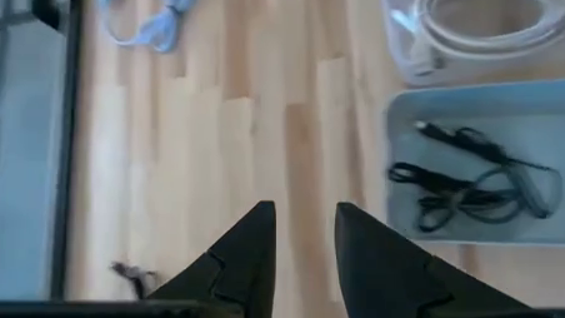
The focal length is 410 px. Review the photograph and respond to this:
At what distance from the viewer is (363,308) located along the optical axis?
0.272 feet

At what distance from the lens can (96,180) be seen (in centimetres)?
56.2

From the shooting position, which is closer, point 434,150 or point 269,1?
point 434,150

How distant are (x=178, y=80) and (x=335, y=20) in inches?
8.88

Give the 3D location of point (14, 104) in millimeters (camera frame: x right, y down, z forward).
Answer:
(-1298, -263, 1900)

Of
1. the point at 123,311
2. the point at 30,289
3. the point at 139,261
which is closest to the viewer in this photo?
the point at 123,311

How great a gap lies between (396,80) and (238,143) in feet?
0.670

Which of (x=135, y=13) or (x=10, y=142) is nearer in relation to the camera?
(x=135, y=13)

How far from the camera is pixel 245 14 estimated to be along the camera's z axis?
546mm

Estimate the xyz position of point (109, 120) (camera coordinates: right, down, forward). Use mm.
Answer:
(-251, -55, 576)

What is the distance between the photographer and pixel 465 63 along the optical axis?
0.375 m

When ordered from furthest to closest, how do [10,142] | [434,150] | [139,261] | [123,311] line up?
[10,142] → [139,261] → [434,150] → [123,311]

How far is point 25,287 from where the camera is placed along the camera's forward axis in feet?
5.479

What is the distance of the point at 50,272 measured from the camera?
1.778 feet

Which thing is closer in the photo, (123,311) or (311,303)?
(123,311)

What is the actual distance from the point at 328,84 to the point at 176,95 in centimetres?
20.8

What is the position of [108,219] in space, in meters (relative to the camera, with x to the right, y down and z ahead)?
(-0.238, 0.083, 0.544)

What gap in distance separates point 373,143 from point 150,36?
1.151 feet

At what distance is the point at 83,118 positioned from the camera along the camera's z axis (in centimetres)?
59.1

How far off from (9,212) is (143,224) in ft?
5.388

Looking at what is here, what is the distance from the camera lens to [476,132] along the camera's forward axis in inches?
16.79

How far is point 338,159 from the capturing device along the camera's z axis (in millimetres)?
470

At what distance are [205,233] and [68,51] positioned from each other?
36.7 cm
